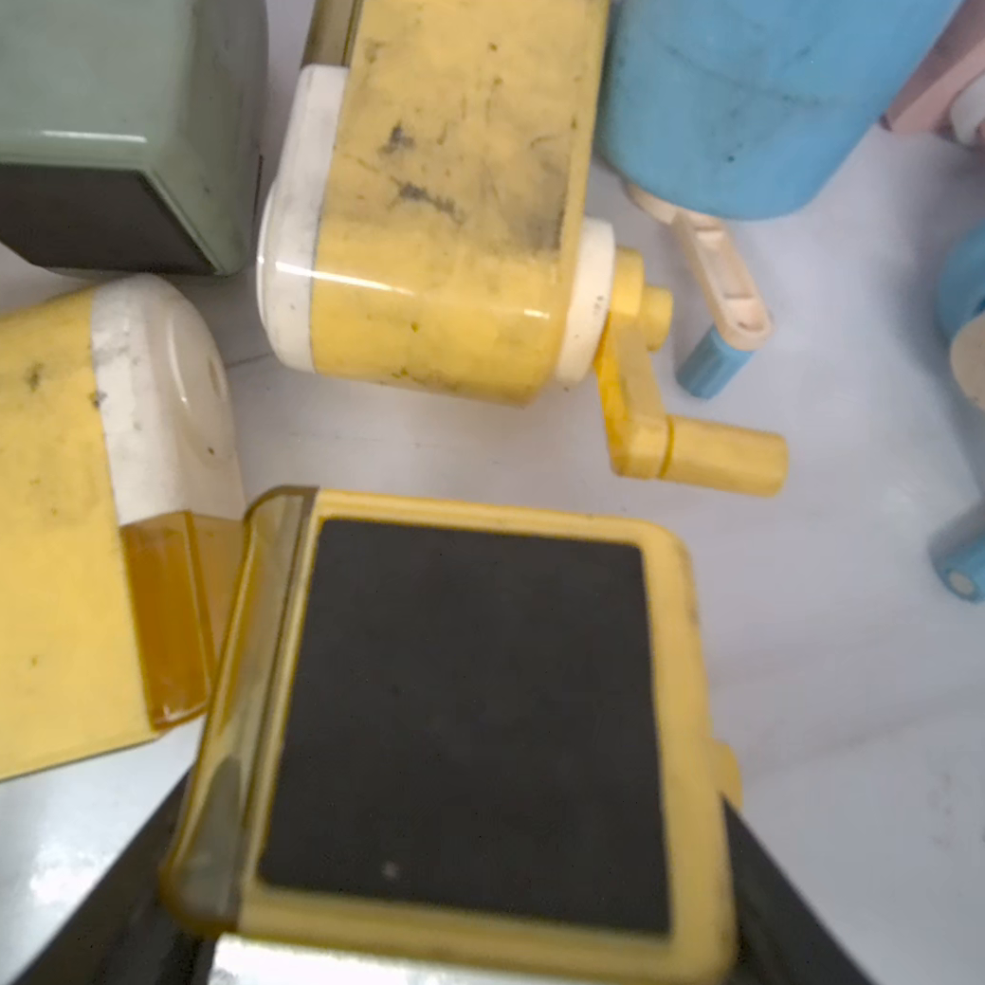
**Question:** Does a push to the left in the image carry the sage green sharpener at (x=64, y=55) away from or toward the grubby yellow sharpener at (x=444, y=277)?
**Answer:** Away from.

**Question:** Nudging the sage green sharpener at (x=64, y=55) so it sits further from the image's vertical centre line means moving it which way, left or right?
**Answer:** Left.

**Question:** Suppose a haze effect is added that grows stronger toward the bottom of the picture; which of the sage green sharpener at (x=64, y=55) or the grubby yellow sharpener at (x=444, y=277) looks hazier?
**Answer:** The grubby yellow sharpener.

